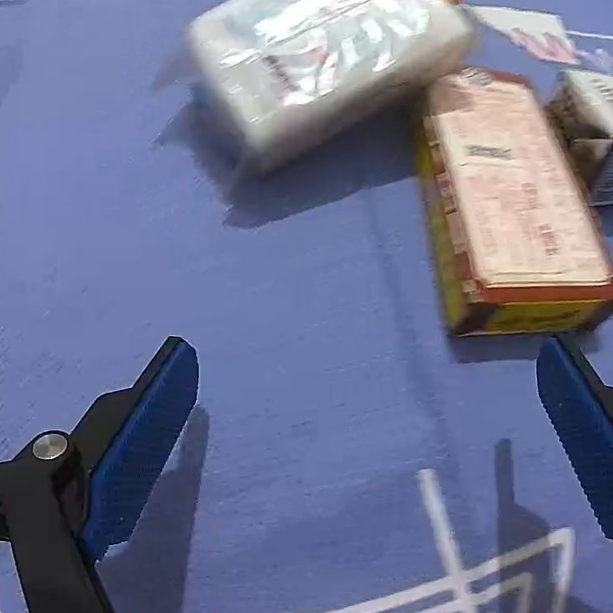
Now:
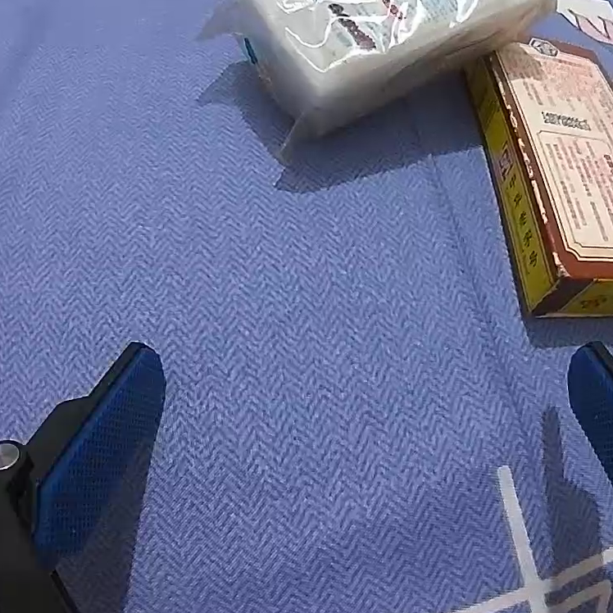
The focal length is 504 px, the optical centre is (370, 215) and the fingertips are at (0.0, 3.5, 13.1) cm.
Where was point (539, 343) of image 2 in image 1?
[462, 358]
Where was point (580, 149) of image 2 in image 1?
[501, 179]
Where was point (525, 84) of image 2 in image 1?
[452, 117]
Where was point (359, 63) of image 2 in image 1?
[292, 112]
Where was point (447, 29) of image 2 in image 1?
[372, 74]
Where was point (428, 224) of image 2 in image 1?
[361, 253]
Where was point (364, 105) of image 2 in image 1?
[301, 146]
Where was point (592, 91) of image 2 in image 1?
[519, 119]
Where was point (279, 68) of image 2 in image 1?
[222, 117]
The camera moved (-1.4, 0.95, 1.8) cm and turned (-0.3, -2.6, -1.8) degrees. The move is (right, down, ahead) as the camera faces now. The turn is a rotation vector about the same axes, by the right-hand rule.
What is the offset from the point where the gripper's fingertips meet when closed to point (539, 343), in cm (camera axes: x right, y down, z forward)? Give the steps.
Match in image 1: (462, 358)
Lens distortion: too large to triangulate
Depth ≈ 13.8 cm
Right of the camera ≈ 4.9 cm
Down from the camera ≈ 3.7 cm
Offset = (right, down, depth) - fingertips = (4.9, 3.7, 13.8) - (0.0, 3.5, 13.1) = (4.9, 0.2, 0.7) cm
Is that point where the fingertips would close? maybe
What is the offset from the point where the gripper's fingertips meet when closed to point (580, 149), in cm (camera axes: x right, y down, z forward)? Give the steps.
Match in image 1: (501, 179)
Lens distortion: too large to triangulate
Depth ≈ 15.6 cm
Right of the camera ≈ 7.0 cm
Down from the camera ≈ -2.2 cm
Offset = (right, down, depth) - fingertips = (7.0, -2.2, 15.6) - (0.0, 3.5, 13.1) = (7.0, -5.7, 2.5) cm
Is that point where the fingertips would close? no
